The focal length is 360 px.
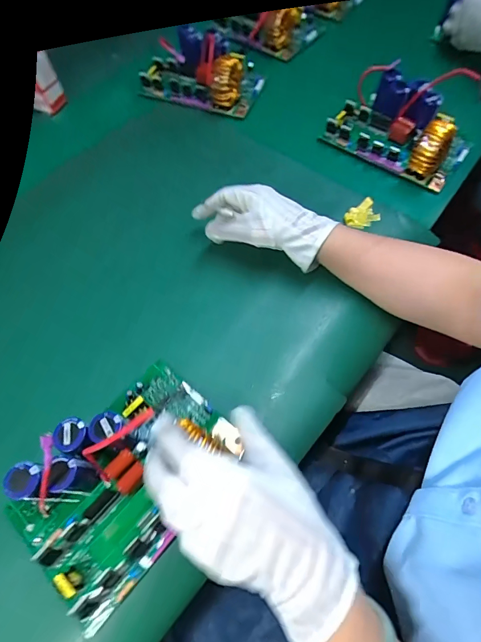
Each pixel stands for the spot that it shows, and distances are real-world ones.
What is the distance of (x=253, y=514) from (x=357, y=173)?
46.4 centimetres

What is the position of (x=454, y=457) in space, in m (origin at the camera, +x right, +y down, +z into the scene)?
(0.185, 0.118, 0.308)

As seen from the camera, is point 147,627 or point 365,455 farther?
point 365,455

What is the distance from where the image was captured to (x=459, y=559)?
9.75 inches

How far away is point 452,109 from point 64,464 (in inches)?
27.06

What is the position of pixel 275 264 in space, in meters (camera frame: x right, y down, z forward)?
(0.043, -0.068, 0.434)

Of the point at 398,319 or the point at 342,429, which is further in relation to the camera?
the point at 342,429

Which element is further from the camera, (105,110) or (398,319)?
(105,110)

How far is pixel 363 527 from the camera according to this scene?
1.268 feet

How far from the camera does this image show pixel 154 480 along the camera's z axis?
264 mm

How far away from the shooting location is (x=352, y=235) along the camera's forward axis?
392 millimetres

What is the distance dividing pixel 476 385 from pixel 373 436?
18.8 cm

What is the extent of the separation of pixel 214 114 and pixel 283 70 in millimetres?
184

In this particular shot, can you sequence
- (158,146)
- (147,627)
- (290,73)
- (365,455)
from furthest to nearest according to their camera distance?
(290,73) > (158,146) > (365,455) > (147,627)

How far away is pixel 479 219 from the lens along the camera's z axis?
0.760 metres

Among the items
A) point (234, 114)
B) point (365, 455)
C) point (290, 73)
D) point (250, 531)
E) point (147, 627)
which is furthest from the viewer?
point (290, 73)

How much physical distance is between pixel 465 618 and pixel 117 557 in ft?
0.858

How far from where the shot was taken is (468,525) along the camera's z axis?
0.258 meters

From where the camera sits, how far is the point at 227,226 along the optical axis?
412 mm

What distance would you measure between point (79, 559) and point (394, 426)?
0.383m

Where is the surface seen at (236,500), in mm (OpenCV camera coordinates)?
(-2, 121, 240)

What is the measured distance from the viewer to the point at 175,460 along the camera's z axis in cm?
26.2

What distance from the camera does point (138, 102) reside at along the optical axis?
0.604 metres
